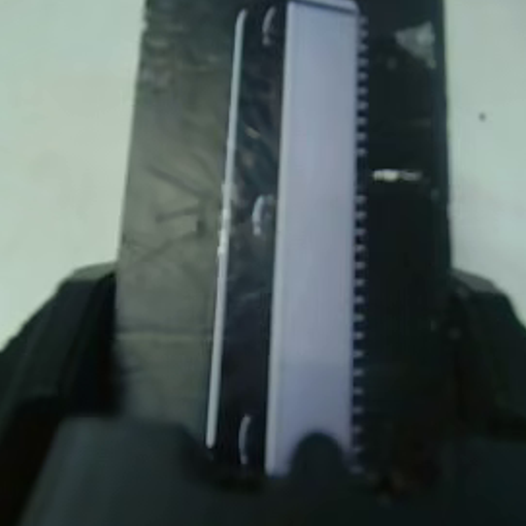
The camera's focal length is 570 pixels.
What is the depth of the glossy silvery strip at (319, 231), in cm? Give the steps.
Physical size ≈ 1.3 cm
Edge pixels: (276, 230), (354, 233)
Size in the image = sqrt((354 - 276)^2 + (233 - 230)^2) = 78 px
Distance from the camera = focal length * physical size / size in the image = 570 * 1.3 / 78 = 9.5 cm
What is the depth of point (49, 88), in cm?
13.5
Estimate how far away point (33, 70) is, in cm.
13.6
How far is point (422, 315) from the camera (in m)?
0.09
